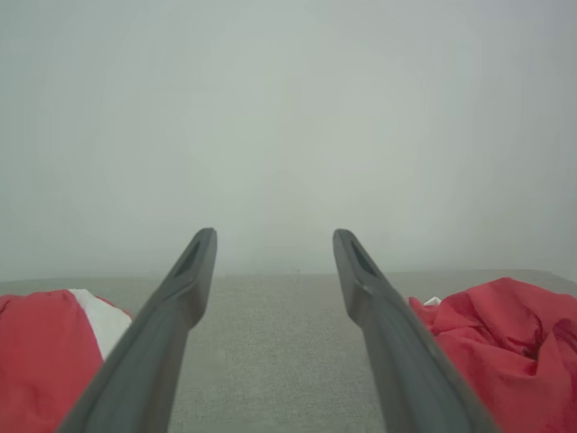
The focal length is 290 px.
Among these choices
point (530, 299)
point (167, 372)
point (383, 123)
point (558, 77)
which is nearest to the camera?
point (167, 372)

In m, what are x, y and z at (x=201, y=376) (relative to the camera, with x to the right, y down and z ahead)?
(-0.080, 0.147, 0.252)

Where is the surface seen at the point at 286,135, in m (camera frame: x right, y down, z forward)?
(-0.005, -0.154, 0.556)

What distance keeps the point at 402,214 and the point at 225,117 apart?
442mm

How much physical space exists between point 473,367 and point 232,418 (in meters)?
0.19

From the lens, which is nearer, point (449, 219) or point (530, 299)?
point (530, 299)

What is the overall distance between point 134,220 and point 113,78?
0.25 metres

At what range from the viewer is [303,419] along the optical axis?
0.23 metres

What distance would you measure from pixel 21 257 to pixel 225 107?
47.9cm

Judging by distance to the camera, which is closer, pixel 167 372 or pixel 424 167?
pixel 167 372

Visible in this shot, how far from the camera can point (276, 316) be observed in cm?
34.6

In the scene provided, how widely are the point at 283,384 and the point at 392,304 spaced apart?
22.7cm

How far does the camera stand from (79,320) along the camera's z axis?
0.24 m

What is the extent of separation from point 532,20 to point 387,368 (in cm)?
82.9

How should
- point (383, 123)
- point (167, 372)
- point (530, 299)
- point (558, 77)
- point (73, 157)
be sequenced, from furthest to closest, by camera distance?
1. point (558, 77)
2. point (383, 123)
3. point (73, 157)
4. point (530, 299)
5. point (167, 372)

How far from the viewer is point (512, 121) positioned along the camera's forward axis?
673 mm

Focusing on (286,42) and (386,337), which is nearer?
(386,337)

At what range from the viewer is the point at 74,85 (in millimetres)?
440

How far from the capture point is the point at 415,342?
66 mm

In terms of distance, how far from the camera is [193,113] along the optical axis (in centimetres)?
50.1

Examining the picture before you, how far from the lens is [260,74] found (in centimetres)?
51.1

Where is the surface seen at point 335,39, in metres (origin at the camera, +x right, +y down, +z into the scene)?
(0.083, -0.312, 0.526)

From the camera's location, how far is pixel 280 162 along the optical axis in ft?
1.87
